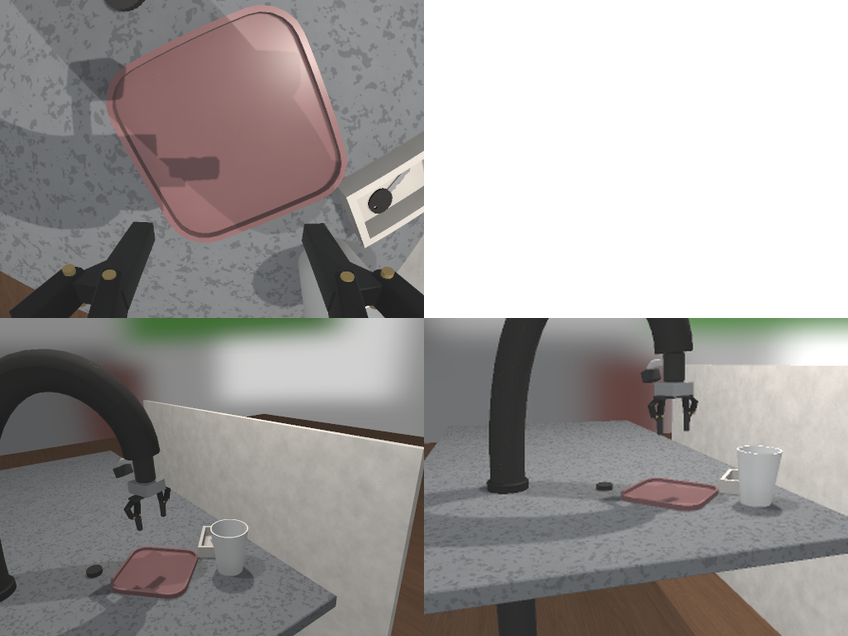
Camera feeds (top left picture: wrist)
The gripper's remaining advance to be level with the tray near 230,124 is 5.2in.
